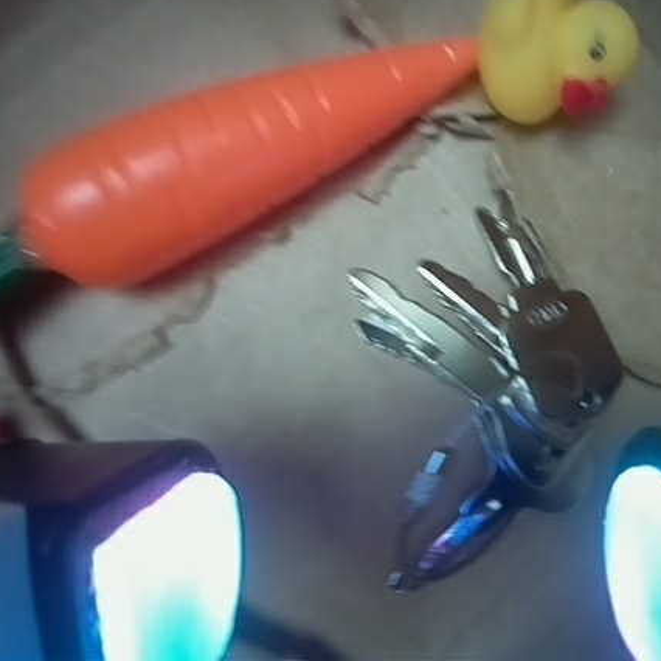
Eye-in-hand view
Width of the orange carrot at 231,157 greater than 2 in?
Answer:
Nope.
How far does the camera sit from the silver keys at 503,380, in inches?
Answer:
4.4 in.
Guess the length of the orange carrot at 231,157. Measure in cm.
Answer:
9.4 cm.
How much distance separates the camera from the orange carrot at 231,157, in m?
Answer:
0.090 m.
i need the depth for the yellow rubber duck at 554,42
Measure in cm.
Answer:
9.5 cm.
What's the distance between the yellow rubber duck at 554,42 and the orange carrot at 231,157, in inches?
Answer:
2.5 in.
